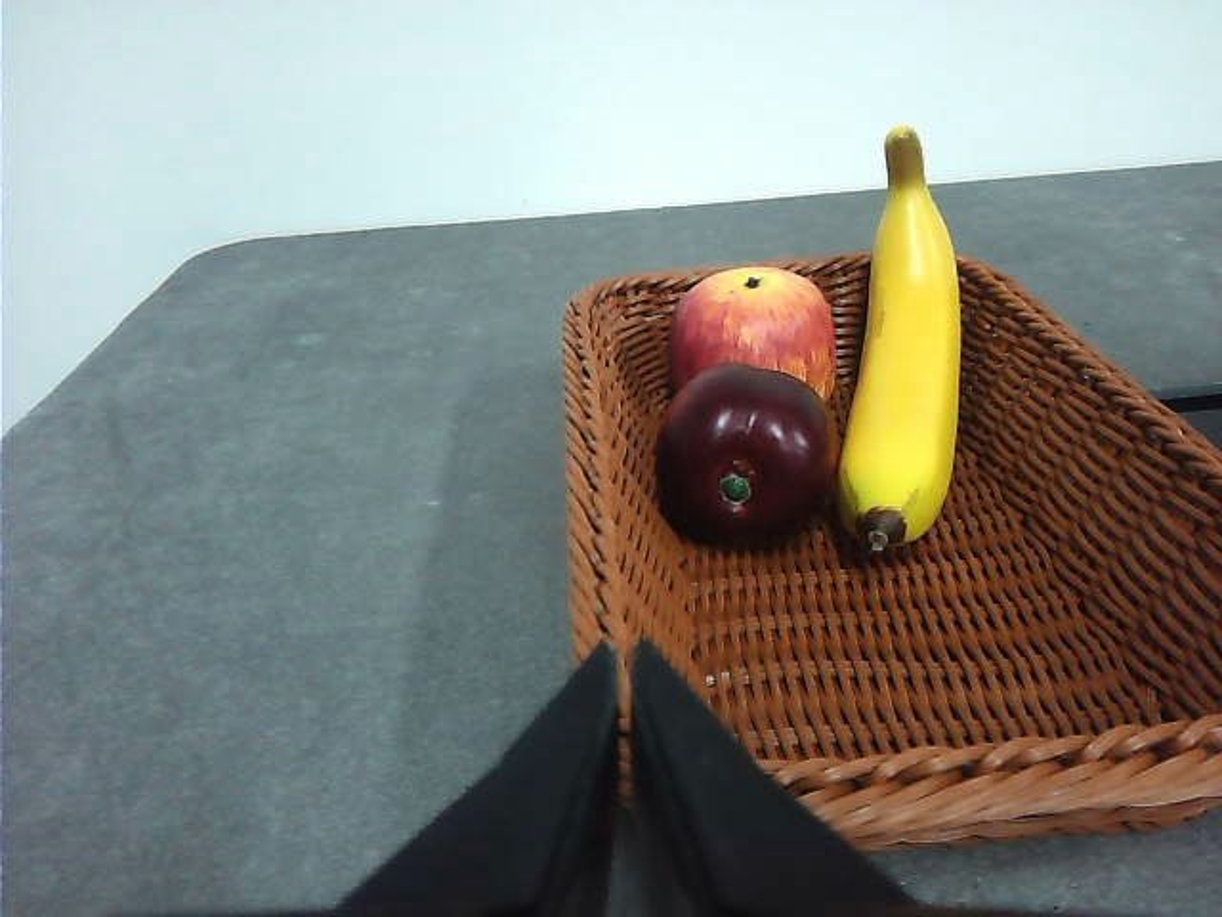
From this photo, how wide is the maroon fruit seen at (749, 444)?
62 mm
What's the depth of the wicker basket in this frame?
261 mm
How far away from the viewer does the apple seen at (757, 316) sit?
332 mm
